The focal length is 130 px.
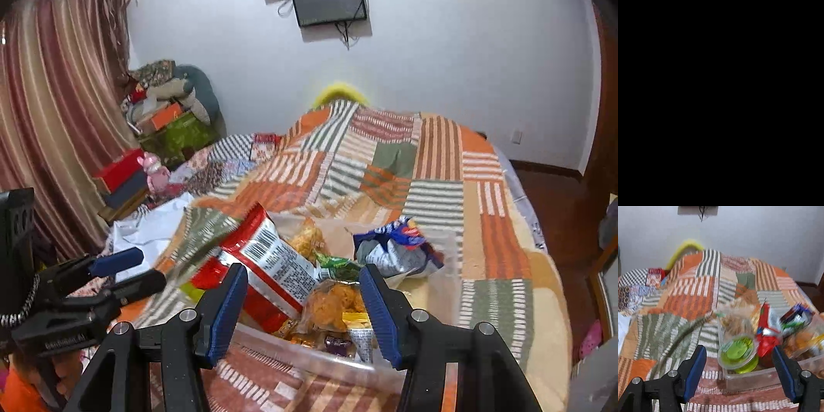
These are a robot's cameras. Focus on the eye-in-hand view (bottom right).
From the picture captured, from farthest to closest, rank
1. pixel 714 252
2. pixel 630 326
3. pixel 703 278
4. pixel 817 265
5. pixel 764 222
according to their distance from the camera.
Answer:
pixel 817 265, pixel 764 222, pixel 714 252, pixel 703 278, pixel 630 326

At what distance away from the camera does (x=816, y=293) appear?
1826mm

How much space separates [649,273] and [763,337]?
2.934 ft

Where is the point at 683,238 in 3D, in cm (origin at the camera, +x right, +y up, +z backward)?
(-42.2, 74.9, -126.3)

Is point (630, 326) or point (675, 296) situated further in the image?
point (675, 296)

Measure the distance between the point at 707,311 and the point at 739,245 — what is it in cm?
129.2

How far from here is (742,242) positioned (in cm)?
140.4

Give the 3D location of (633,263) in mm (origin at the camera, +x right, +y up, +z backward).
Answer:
(-1050, 537, -1269)

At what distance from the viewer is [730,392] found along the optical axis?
199mm

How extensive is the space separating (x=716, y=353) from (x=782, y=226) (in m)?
1.706

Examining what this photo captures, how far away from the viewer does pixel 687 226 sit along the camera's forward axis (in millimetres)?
1188

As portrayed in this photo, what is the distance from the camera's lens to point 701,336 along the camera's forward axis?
298mm

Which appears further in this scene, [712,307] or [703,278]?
[703,278]

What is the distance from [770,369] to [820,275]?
95.62 inches

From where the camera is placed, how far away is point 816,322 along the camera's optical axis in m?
0.275

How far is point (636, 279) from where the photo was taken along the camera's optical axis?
0.768 m

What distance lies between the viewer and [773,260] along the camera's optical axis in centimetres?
162.3

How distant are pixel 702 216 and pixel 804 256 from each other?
1537 millimetres

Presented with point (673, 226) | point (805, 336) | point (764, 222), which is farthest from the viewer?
point (764, 222)

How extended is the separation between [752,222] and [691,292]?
1.280 meters

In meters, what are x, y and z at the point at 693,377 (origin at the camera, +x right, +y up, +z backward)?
(-0.020, -0.045, -0.081)

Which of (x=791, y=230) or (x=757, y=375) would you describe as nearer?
(x=757, y=375)

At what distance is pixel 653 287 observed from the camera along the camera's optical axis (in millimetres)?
806
